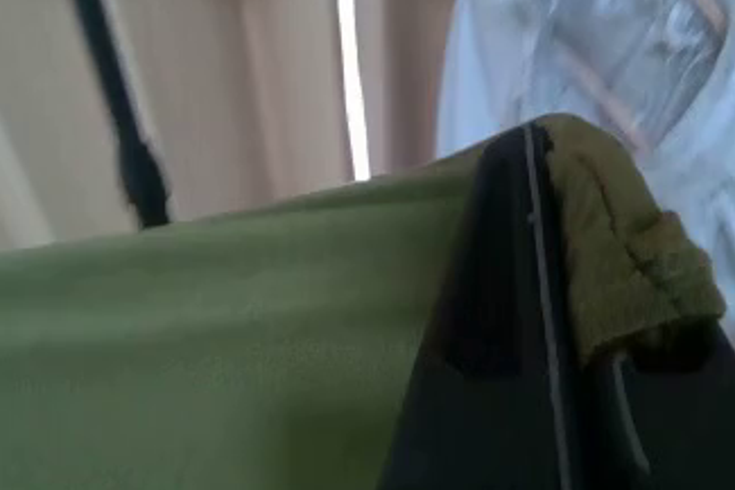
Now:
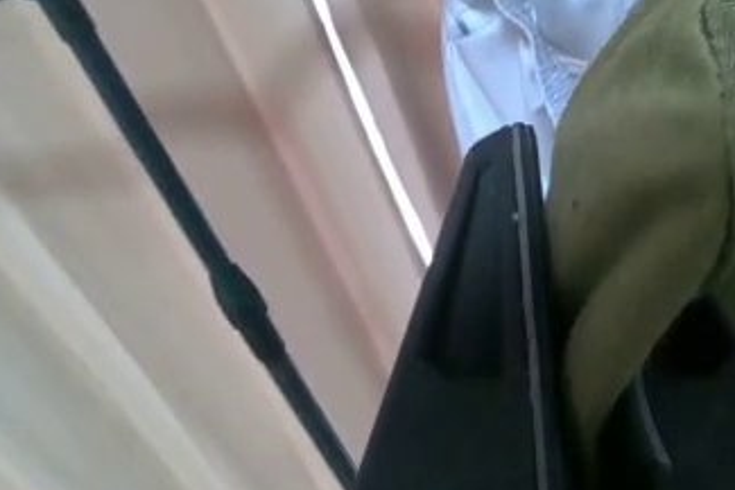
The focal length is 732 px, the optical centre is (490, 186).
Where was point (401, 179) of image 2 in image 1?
[364, 97]
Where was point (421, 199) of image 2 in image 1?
[377, 123]
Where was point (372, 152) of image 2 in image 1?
[343, 59]
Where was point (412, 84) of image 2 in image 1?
[408, 8]
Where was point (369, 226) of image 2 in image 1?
[316, 130]
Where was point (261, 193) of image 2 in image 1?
[216, 57]
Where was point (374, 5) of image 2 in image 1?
out of view
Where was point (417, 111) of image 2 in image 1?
[403, 36]
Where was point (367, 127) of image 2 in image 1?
[347, 33]
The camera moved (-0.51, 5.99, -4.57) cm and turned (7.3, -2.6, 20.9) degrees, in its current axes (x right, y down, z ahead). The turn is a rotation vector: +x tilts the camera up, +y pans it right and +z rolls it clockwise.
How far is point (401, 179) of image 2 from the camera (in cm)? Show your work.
Same point in image 1: (364, 97)
Lens distortion: small
Without the rotation = (364, 97) rotated by (-7.3, 2.6, -20.9) degrees = (391, 233)
Shift in y = 233 - 179 = 54 px
Pixels from centre = 233 - 186 = 47 px
Depth = (focal length * move down - pixels from centre * move ahead) / shift = (732 * 5.99 - 47 * (-4.57)) / 54 = (4384.68 - (-214.79)) / 54 = 4599.47 / 54 = 85.2 cm
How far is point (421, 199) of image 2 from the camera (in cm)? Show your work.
Same point in image 1: (377, 123)
Lens distortion: small
Without the rotation = (377, 123) rotated by (-7.3, 2.6, -20.9) degrees = (412, 253)
Shift in y = 253 - 199 = 54 px
Pixels from centre = 253 - 186 = 67 px
Depth = (focal length * move down - pixels from centre * move ahead) / shift = (732 * 5.99 - 67 * (-4.57)) / 54 = (4384.68 - (-306.19)) / 54 = 4690.87 / 54 = 86.9 cm
